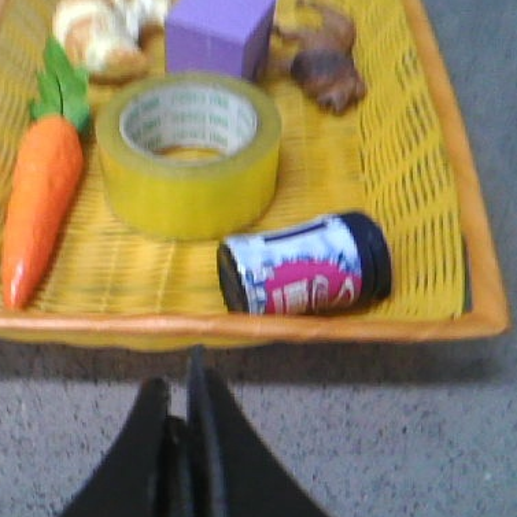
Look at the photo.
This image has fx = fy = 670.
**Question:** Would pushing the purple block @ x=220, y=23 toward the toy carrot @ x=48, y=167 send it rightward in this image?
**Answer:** no

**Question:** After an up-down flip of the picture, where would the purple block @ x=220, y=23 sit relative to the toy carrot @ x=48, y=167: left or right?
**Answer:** right

